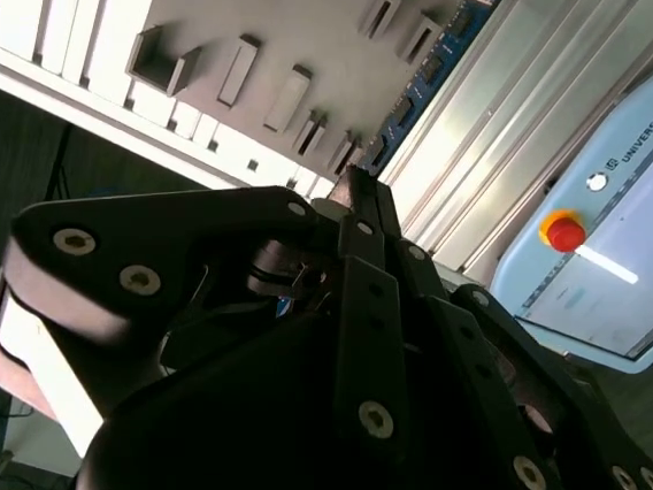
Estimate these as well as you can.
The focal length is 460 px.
How far do you reckon pixel (214,362) is from the ram at (437,68) (centimetres)?
About 13.9 centimeters apart.

how far pixel (544,17) from pixel (501,47)
Report lengths in centimetres.
Approximately 3.6 centimeters.

From where this photo was taken, how far away is pixel (582,137) (centimetres)?
Looks like 39.3 centimeters.

